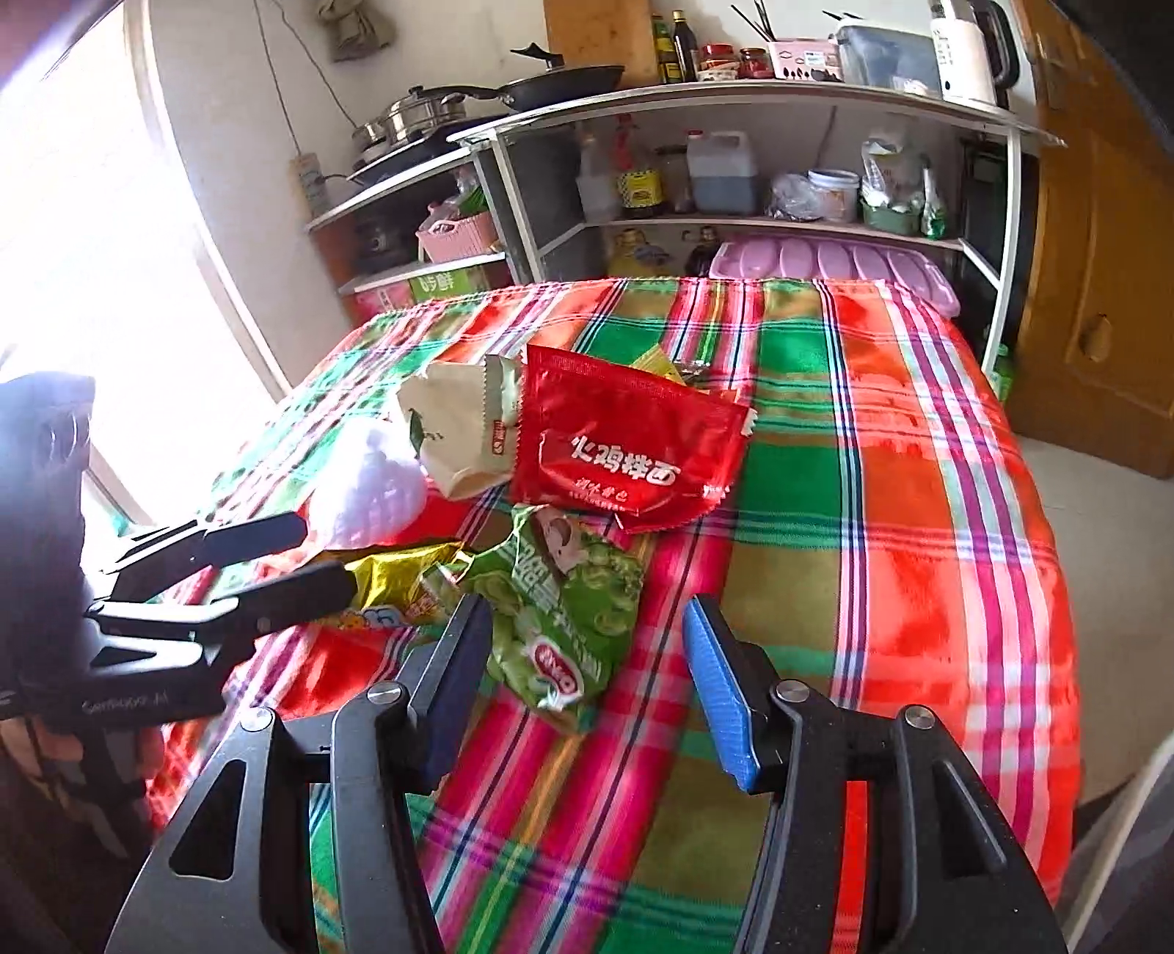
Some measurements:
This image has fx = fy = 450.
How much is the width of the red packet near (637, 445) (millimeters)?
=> 55 mm
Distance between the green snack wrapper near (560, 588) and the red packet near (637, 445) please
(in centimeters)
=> 7.3 cm
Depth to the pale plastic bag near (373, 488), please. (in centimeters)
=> 17.0 cm
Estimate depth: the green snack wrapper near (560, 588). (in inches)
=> 5.3 in
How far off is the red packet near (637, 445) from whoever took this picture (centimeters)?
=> 18.1 cm
